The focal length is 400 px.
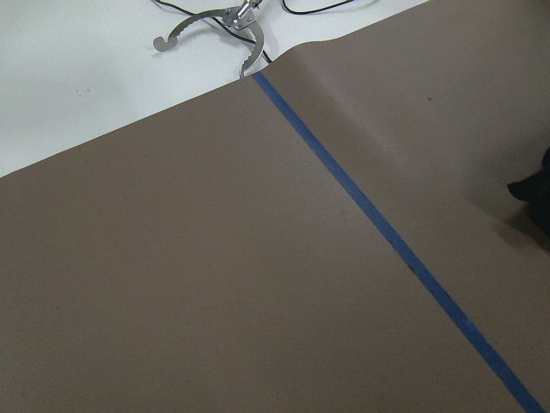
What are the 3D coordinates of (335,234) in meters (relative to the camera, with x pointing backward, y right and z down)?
(-0.304, 0.046, 0.019)

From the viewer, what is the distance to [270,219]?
31.2 centimetres

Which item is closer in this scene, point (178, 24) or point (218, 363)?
point (218, 363)

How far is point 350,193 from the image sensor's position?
32.2cm

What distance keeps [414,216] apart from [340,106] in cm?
12.6

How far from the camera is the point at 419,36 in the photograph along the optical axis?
0.418 m

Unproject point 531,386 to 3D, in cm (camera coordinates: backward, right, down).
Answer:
(-24.7, 15.9, 11.0)

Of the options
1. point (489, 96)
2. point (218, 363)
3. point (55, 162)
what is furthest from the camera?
point (489, 96)

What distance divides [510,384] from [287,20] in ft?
1.809

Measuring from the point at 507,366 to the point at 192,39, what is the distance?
0.555 m

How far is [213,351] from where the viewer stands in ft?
0.868

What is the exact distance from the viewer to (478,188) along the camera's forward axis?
32.2 centimetres

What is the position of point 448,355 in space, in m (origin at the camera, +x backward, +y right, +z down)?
(-0.257, 0.111, 0.095)

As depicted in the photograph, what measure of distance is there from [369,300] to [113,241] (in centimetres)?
19.6

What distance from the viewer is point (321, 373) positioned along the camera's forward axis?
255mm

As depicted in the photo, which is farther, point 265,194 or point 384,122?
point 384,122

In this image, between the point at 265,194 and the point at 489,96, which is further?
the point at 489,96

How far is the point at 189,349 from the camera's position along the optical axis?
0.266m

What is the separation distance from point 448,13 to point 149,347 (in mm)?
445

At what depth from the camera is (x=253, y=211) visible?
1.039 feet

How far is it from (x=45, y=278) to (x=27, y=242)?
0.037 metres

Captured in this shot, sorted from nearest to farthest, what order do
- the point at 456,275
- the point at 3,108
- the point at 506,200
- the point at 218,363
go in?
the point at 218,363 < the point at 456,275 < the point at 506,200 < the point at 3,108

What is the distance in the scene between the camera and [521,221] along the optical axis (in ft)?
1.002
